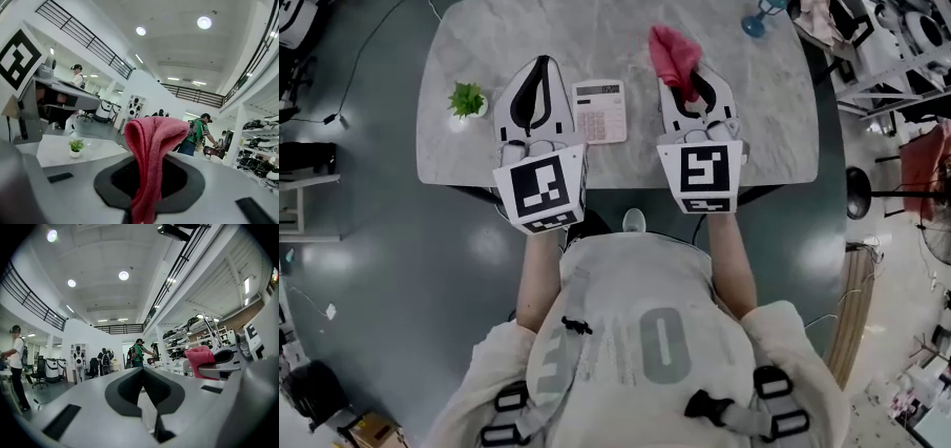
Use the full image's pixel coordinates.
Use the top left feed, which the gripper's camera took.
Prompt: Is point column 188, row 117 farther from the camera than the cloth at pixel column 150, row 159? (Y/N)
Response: Y

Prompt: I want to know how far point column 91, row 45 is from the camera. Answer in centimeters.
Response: 310.9 centimeters.

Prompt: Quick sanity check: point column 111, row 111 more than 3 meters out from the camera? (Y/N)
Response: Y

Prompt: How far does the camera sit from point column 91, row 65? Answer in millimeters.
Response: It's roughly 3515 millimeters from the lens.

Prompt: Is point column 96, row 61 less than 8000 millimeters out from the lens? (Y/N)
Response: Y

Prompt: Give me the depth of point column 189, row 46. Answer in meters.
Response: Looks like 3.490 meters.

